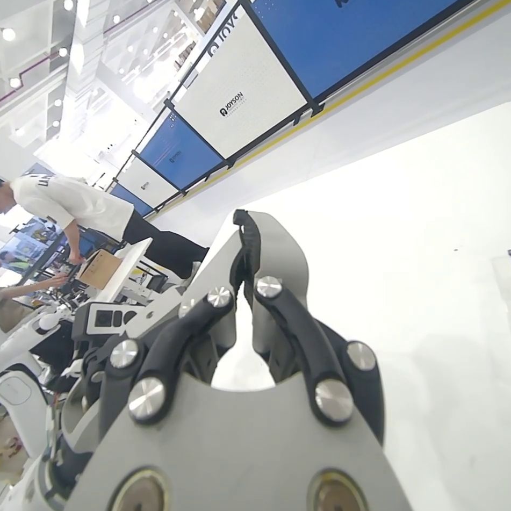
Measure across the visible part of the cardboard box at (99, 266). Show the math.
Actual size ~ 24.3 cm
Opposite edges: (87, 284), (110, 253)
Apparent size = sqrt((110 - 87)**2 + (284 - 253)**2) = 39 px
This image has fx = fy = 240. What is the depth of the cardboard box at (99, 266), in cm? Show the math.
Depth = focal length * actual size / apparent size = 240 * 24.3 / 39 = 149.5 cm
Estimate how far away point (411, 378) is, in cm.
22.2
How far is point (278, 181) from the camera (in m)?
2.095
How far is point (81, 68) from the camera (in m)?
4.160
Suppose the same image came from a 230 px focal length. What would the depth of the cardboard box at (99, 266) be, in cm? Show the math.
Depth = focal length * actual size / apparent size = 230 * 24.3 / 39 = 143.3 cm
